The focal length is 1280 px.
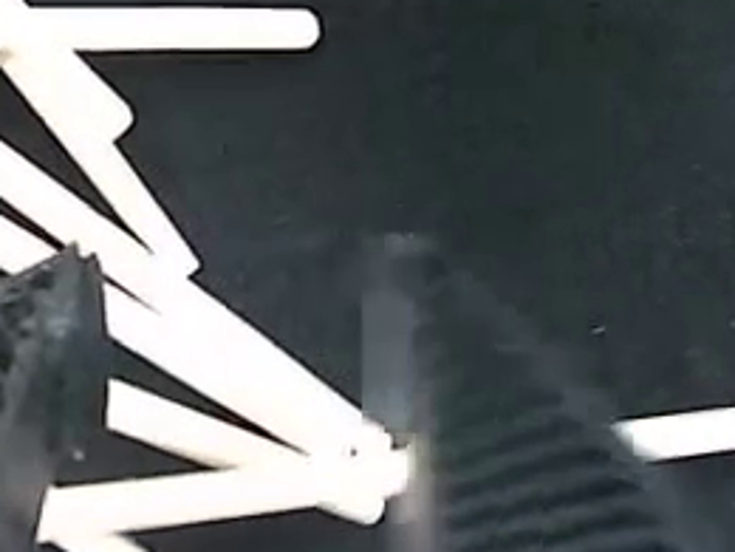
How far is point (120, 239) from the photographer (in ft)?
0.572

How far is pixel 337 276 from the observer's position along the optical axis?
18.8 centimetres

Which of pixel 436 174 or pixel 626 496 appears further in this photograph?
pixel 436 174

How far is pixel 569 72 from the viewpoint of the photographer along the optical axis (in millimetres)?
208

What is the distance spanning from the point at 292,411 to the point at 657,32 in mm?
89

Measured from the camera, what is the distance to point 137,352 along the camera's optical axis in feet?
0.577

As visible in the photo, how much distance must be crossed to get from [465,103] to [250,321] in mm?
49

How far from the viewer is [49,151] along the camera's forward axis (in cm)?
17.4

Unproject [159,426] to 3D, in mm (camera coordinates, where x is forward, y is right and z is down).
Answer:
(175, -28, 20)

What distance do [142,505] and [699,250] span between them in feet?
0.315

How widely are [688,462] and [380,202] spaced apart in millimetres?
60

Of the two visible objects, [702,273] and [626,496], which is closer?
[626,496]

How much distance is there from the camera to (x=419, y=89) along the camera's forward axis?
198mm

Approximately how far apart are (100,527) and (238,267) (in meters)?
0.040

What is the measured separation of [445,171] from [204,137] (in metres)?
0.038

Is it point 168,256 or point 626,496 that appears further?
point 168,256

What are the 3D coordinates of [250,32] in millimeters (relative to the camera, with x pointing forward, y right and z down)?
(187, -17, -36)

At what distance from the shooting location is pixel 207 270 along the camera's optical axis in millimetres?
181

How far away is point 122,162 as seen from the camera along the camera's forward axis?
0.177 m

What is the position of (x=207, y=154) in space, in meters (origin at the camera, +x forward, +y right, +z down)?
(0.184, -0.023, -0.017)

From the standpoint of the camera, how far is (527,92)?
20.4 cm
